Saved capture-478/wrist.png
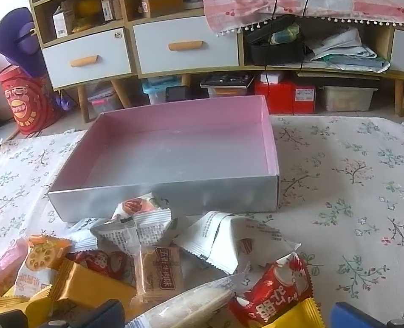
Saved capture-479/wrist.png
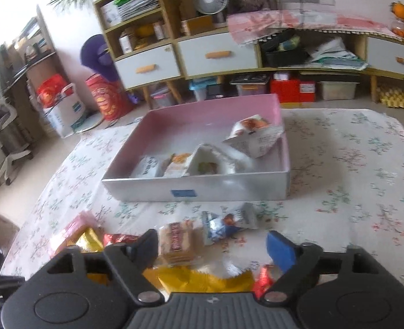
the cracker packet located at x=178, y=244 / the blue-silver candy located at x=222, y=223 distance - 2.0 inches
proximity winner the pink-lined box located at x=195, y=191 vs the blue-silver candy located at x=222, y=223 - the blue-silver candy
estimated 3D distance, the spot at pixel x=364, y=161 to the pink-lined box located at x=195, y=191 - 9.5 inches
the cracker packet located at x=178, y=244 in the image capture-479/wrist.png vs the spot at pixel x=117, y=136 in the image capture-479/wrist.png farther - the spot at pixel x=117, y=136 in the image capture-479/wrist.png
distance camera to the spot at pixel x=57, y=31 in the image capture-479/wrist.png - 47.0 inches
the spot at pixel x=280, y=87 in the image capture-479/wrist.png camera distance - 38.2 inches
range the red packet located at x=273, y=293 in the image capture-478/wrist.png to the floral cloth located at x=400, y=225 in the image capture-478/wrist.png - 7.0 inches
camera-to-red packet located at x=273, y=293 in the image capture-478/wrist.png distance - 7.9 inches
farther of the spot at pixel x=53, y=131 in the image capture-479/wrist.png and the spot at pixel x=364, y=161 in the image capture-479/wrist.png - the spot at pixel x=53, y=131 in the image capture-479/wrist.png
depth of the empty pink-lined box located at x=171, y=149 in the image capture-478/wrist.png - 17.2 inches
